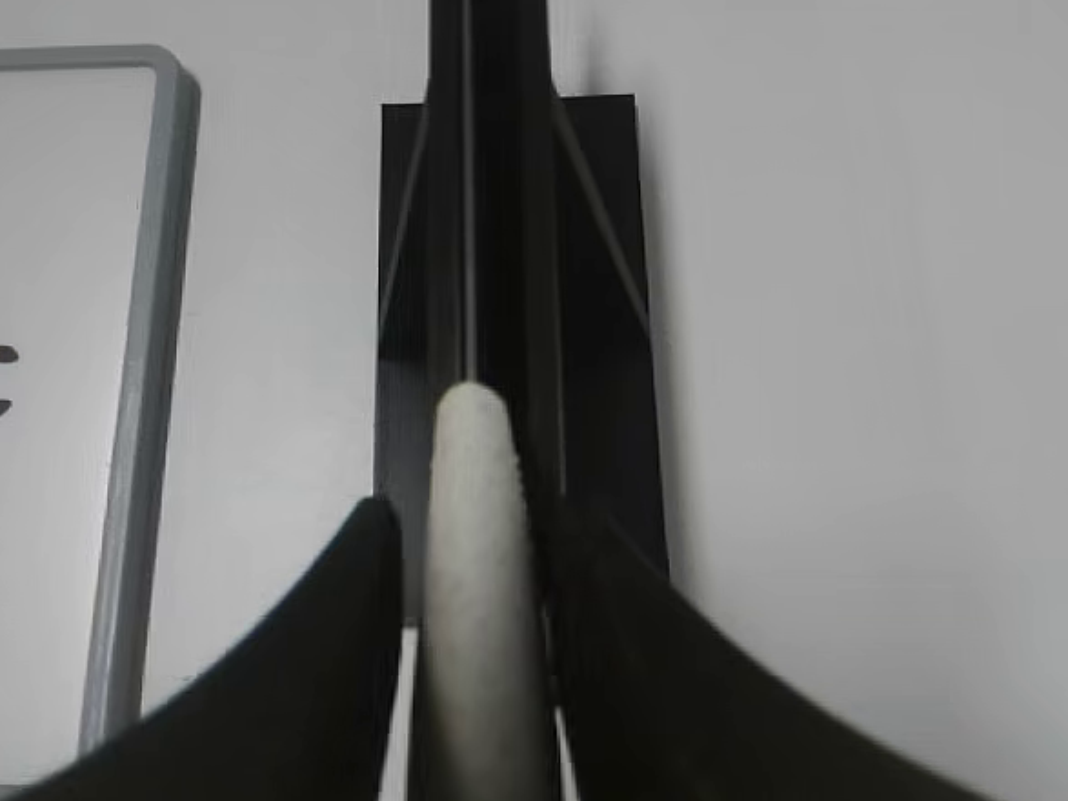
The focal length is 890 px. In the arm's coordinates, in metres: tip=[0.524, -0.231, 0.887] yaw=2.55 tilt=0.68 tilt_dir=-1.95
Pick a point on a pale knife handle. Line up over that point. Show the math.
Pale knife handle: pixel (484, 598)
Going straight down, the gripper lands at: (482, 566)
Offset right in the picture ≈ 0.004 m
Offset up in the picture ≈ -0.004 m
Picture right, in the arm's axes = (cos(yaw), sin(yaw)) = (cos(2.55), sin(2.55)) = (-0.830, 0.558)
Picture up, in the arm's axes = (-sin(yaw), cos(yaw)) = (-0.558, -0.830)
Move = offset right · picture right + offset up · picture up = 0.004 · (-0.830, 0.558) + (-0.004) · (-0.558, -0.830) = (-0.001, 0.006) m
Target = tip + move = (0.524, -0.231) + (-0.001, 0.006) = (0.523, -0.225) m
Length of the move = √((-0.001)² + 0.006²) = 0.006 m
Lined up before the move (within 0.02 m)? 0.006 < 0.02, so yes
